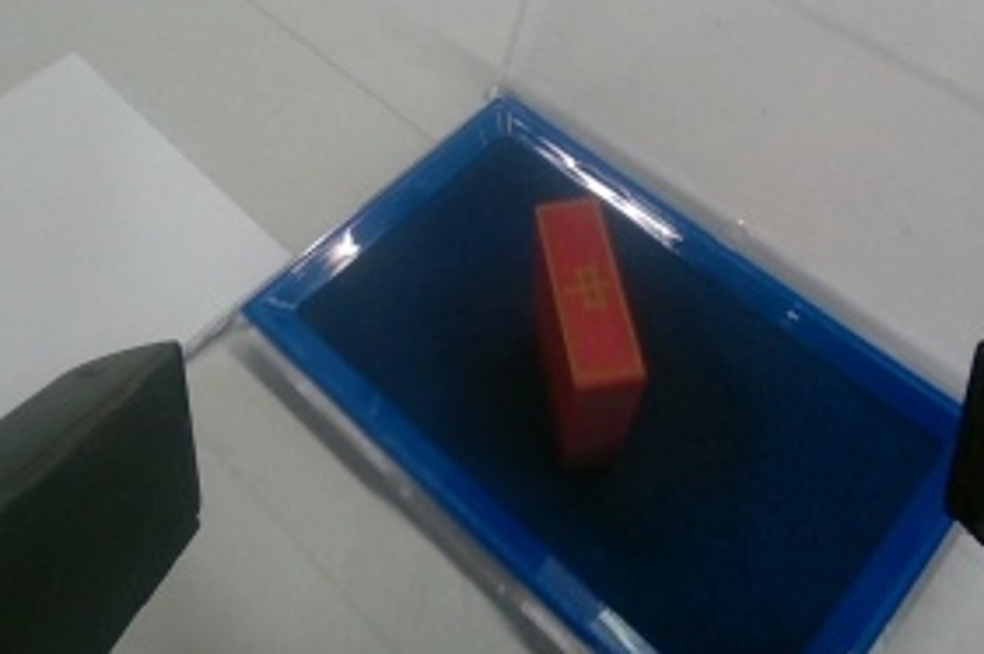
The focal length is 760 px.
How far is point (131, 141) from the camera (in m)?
0.203
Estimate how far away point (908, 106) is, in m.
0.203
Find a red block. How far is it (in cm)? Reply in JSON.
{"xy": [586, 327], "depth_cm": 11.0}
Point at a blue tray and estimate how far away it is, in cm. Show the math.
Pixel: (719, 557)
Opposite edges: (335, 234), (888, 616)
Apparent span = √((888 - 335)² + (616 - 234)²) = 672 px
Physical span ≈ 13.1 cm
Depth = focal length · physical span / apparent span = 760 · 13.1 / 672 = 14.8 cm
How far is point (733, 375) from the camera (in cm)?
15.2
